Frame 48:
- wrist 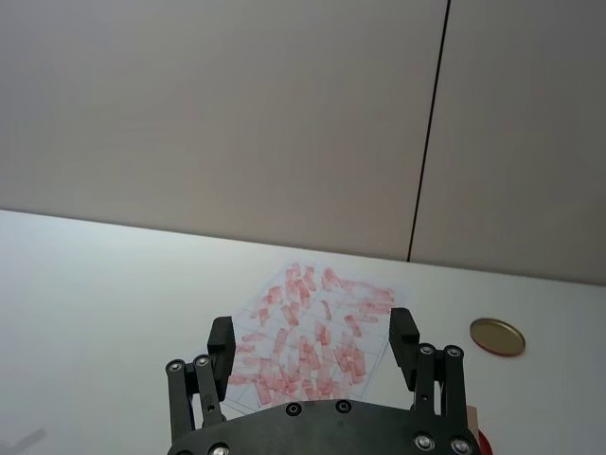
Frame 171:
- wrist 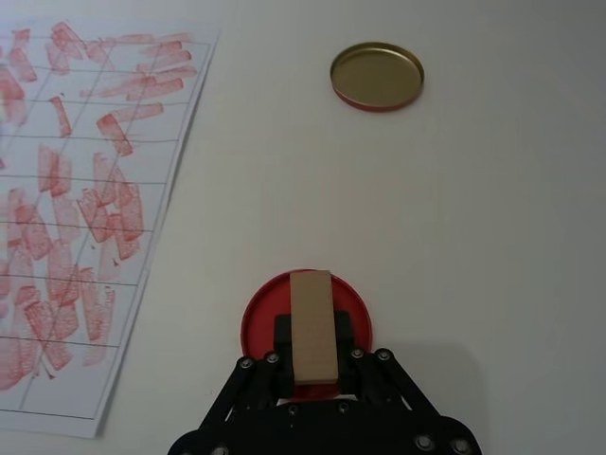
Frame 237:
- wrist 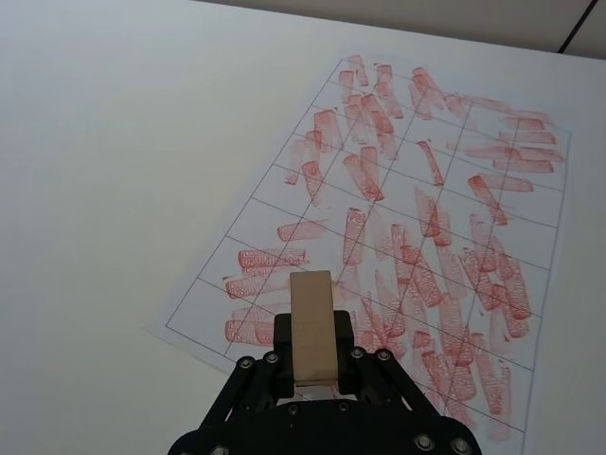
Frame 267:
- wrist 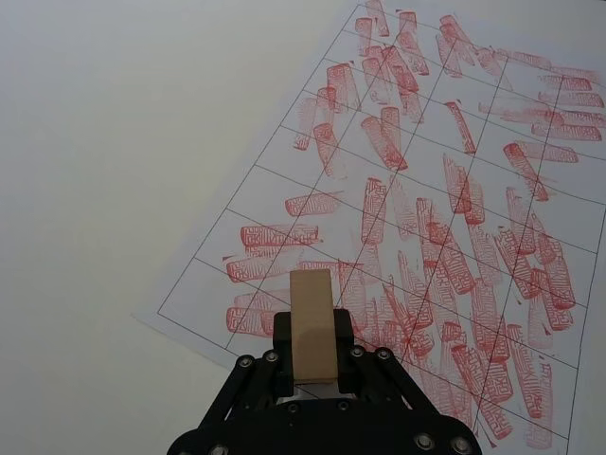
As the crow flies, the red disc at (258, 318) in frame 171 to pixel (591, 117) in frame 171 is 0.245 m.
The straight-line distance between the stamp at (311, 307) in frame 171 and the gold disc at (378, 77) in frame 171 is 0.180 m.
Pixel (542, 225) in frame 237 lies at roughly 0.242 m from the camera.
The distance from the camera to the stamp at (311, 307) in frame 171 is 0.152 m.
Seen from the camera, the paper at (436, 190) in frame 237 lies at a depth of 0.254 m.
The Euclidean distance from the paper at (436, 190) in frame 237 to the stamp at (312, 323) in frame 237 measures 0.153 m.
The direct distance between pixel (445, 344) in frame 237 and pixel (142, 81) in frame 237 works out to 0.294 m.
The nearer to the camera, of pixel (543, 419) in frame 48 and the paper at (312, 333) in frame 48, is pixel (543, 419) in frame 48.
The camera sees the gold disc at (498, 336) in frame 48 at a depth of 0.469 m.
